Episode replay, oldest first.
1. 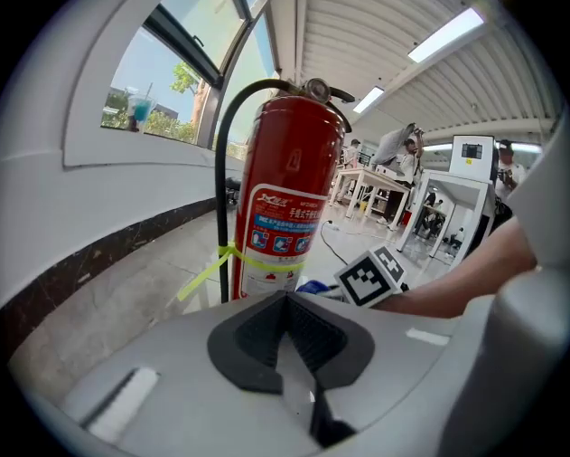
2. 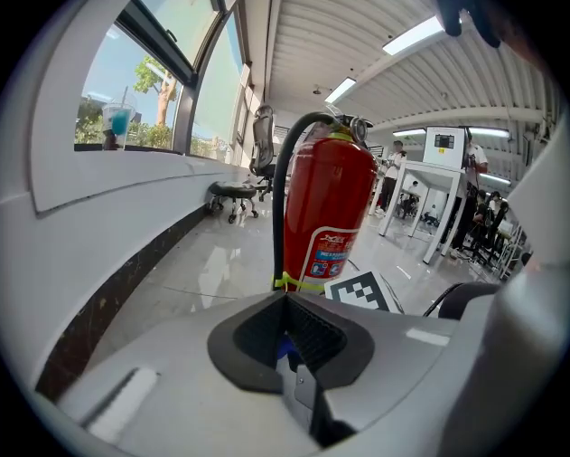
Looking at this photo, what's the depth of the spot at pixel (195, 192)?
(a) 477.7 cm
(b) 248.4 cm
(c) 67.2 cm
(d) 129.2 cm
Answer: (c) 67.2 cm
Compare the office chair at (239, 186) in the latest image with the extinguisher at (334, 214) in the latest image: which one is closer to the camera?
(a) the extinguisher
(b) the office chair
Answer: (a) the extinguisher
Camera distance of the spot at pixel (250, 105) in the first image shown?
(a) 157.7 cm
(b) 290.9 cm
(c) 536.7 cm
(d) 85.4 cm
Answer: (a) 157.7 cm
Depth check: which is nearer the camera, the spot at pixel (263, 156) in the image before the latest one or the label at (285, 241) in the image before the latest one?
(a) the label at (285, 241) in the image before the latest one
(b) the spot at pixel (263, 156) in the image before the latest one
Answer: (b) the spot at pixel (263, 156) in the image before the latest one
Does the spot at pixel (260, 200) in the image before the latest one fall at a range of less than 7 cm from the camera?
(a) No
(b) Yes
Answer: (a) No
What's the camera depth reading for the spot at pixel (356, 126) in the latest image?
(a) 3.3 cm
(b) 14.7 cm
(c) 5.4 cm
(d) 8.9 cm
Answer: (b) 14.7 cm
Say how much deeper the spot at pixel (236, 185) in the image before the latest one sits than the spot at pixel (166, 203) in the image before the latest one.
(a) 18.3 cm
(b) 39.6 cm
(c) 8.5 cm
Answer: (b) 39.6 cm
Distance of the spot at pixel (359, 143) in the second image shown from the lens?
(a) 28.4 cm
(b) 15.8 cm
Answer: (b) 15.8 cm
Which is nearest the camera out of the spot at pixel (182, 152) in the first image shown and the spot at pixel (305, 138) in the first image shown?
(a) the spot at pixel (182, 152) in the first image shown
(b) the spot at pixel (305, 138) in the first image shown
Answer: (b) the spot at pixel (305, 138) in the first image shown
